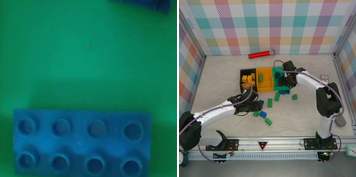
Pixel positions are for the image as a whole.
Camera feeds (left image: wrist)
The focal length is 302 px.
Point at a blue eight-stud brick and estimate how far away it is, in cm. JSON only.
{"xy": [82, 145], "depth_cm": 13.6}
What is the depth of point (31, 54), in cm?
15.9
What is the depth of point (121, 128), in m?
0.132
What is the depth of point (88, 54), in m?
0.154
